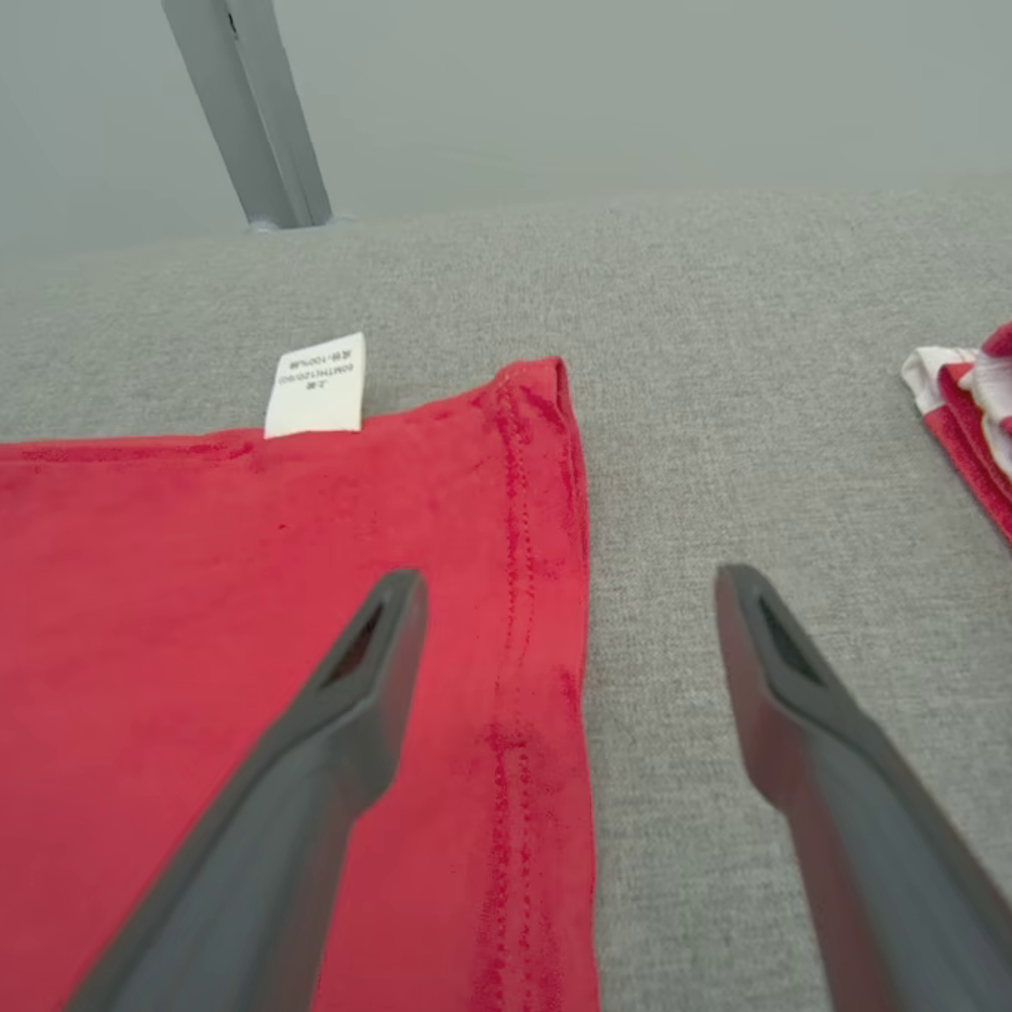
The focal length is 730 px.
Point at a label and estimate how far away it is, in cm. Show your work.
Pixel: (314, 402)
Edge pixels: (273, 389), (362, 381)
Apparent size = sqrt((362 - 273)**2 + (389 - 381)**2) = 89 px
True size ~ 2.5 cm
Depth = focal length * true size / apparent size = 730 * 2.5 / 89 = 20.5 cm
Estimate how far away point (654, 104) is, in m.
0.550
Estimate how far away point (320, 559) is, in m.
0.176
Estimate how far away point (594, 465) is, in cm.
19.5
